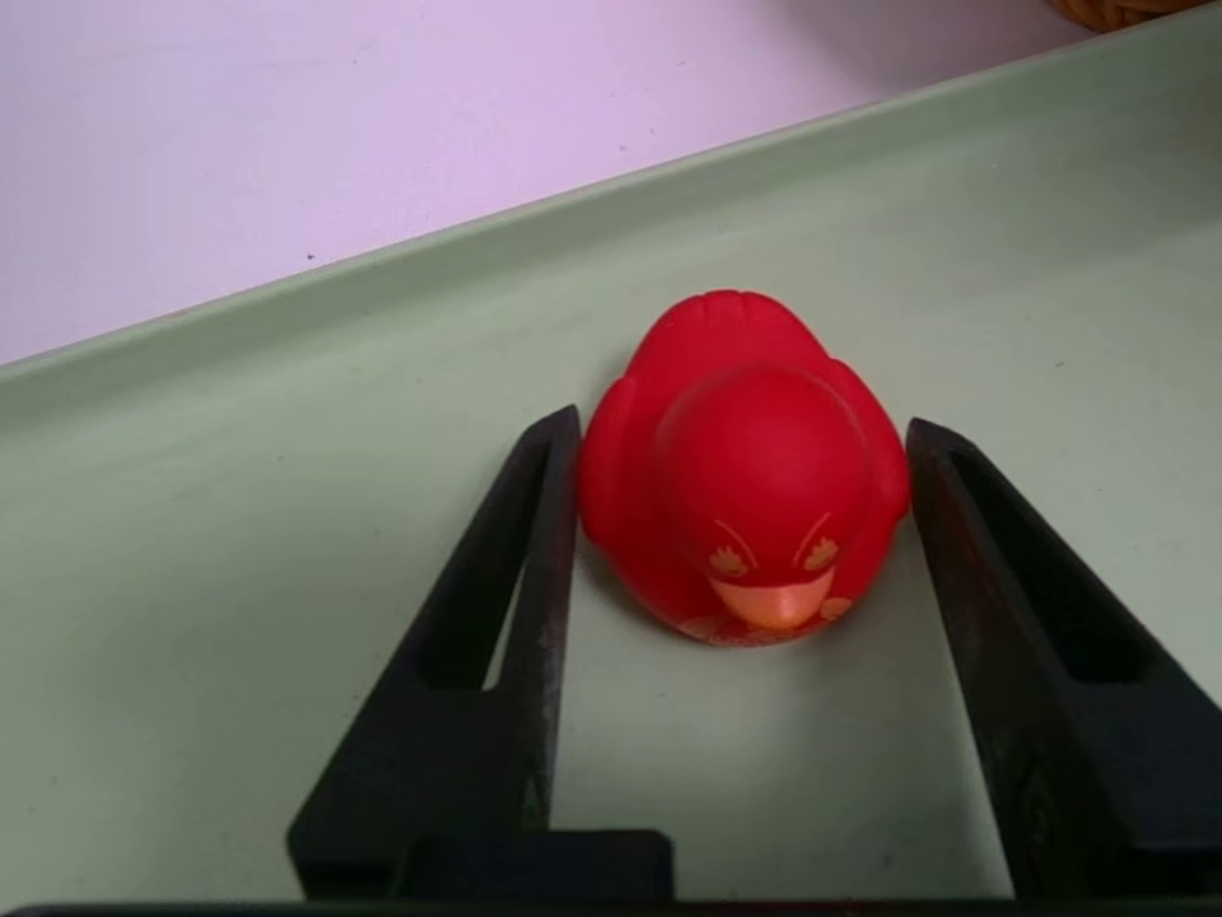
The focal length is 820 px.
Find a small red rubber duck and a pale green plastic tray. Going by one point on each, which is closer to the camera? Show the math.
Small red rubber duck: pixel (742, 450), depth ≈ 10.1 cm
Pale green plastic tray: pixel (1132, 250), depth ≈ 15.6 cm
Comparison: 10.1 < 15.6
Closer to the camera: small red rubber duck
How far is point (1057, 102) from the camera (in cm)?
17.2
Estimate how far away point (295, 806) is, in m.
0.115
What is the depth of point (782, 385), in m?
0.109
